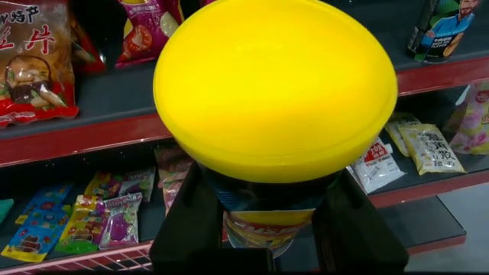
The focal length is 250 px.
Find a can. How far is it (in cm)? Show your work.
Pixel: (445, 19)
Endpoints: (420, 16), (461, 35)
Apparent size = √((461 − 420)² + (35 − 16)²) = 45 px
True size ≈ 6.6 cm
Depth = focal length × true size ÷ apparent size = 250 × 6.6 ÷ 45 = 36.7 cm
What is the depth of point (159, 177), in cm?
79.2
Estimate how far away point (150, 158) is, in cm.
84.5
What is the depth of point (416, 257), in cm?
103.0
